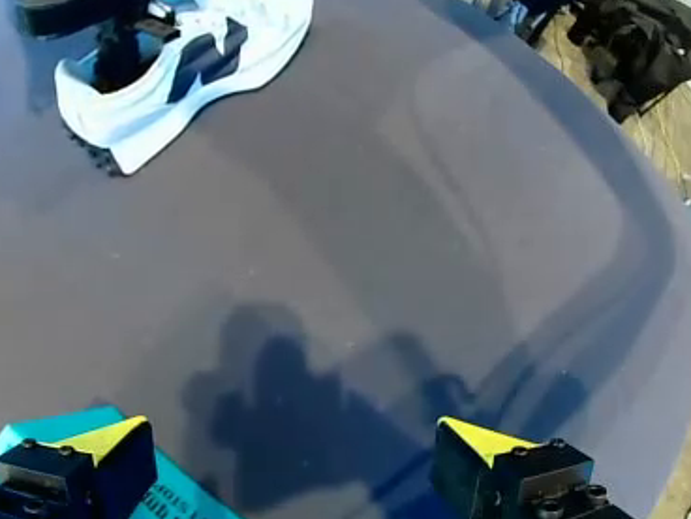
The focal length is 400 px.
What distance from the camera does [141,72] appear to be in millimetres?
282

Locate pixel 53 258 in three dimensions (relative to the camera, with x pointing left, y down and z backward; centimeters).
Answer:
(27.2, -0.3, -30.0)

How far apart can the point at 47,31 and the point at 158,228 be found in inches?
7.78

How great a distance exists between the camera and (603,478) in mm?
324

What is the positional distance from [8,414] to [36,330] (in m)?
0.09

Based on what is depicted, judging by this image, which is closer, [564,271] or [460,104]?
[564,271]

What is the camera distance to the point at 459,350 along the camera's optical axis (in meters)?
0.33

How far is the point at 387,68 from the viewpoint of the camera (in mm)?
400

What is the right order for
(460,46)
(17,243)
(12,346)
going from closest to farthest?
1. (12,346)
2. (17,243)
3. (460,46)

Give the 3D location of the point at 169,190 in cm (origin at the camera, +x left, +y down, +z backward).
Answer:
(15.8, -6.4, -33.3)

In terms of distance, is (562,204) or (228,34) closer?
(228,34)

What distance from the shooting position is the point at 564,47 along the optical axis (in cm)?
156.0

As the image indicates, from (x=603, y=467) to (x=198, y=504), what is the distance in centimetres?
41.0

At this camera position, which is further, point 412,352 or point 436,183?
point 436,183

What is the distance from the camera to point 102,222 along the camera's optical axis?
316 millimetres

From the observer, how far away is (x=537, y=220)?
1.245ft

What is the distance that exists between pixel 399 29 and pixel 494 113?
5.97 inches

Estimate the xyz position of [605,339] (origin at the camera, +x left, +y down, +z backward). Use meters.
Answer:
(-0.287, 0.082, -0.361)

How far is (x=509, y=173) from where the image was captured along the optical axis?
388 millimetres

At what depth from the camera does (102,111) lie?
10.39 inches

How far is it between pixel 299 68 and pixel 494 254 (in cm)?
27.3

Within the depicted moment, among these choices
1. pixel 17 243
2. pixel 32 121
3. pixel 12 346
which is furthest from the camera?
pixel 32 121

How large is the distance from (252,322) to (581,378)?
0.33 m
